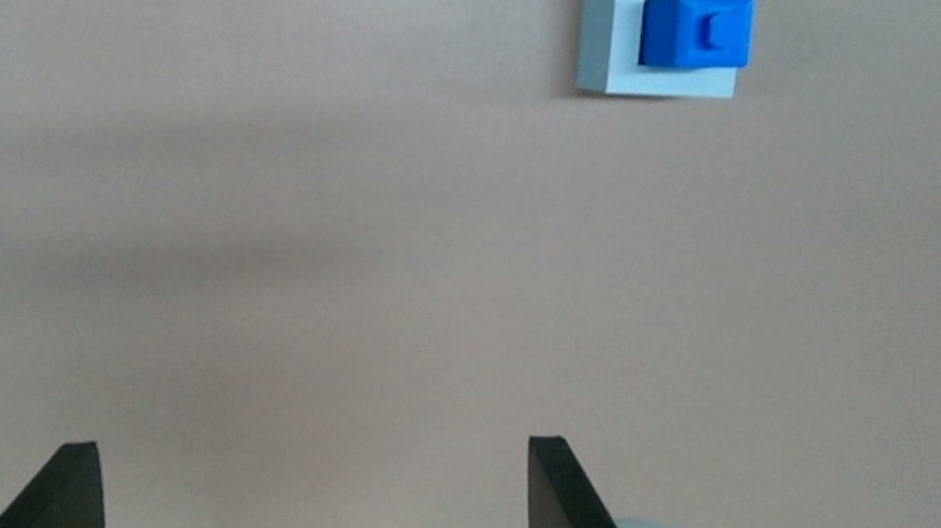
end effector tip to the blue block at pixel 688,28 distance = 15.5 inches
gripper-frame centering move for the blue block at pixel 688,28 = right 8.3 inches, up 4.5 inches
